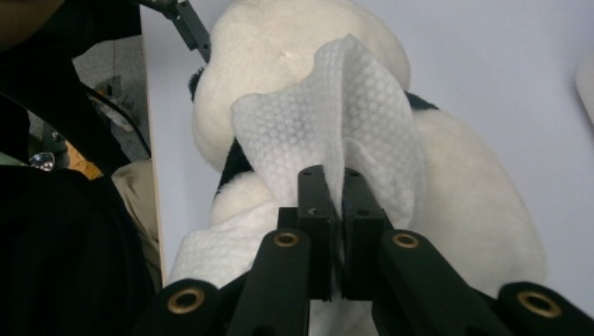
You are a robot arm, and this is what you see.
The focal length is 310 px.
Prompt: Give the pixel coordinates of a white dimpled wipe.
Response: column 336, row 105

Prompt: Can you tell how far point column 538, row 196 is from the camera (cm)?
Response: 20.8 centimeters.

